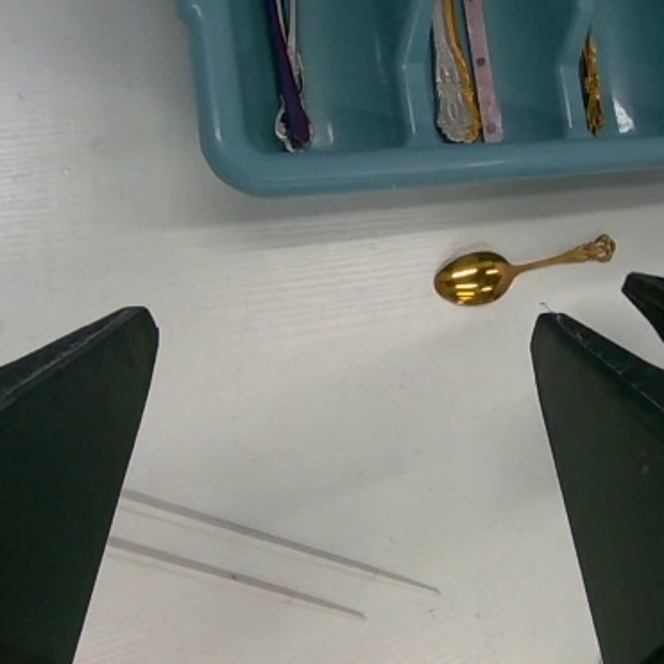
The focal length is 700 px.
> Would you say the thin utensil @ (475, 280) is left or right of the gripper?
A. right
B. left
A. right
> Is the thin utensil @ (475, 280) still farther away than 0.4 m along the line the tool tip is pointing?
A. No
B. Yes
A. No
